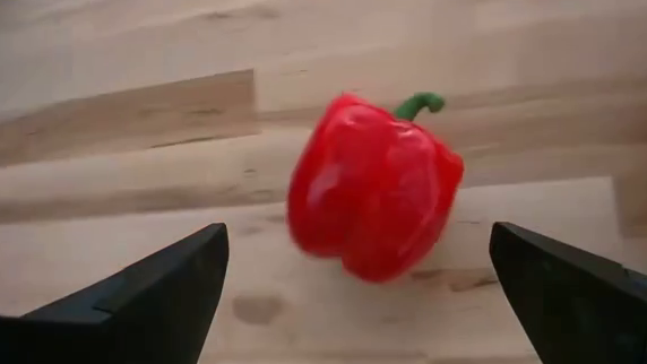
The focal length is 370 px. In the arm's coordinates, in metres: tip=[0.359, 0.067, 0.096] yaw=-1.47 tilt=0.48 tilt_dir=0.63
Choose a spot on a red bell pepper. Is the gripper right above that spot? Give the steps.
Red bell pepper: pixel (372, 187)
Where the gripper would land: (387, 224)
Error right in the picture ~ -0.006 m
Error up in the picture ~ 0.016 m
Picture right, in the arm's axes = (cos(yaw), sin(yaw)) = (cos(-1.47), sin(-1.47)) = (0.101, -0.995)
Picture up, in the arm's axes = (-sin(yaw), cos(yaw)) = (0.995, 0.101)
Move = error right * picture right + error up * picture up = -0.006 * (0.101, -0.995) + 0.016 * (0.995, 0.101) = (0.015, 0.008) m
Goal = tip + move = (0.359, 0.067) + (0.015, 0.008) = (0.374, 0.075) m
Distance to move = sqrt(0.015**2 + 0.008**2) = 0.017 m
Lined up (within 0.02 m)? 0.017 < 0.02, so yes
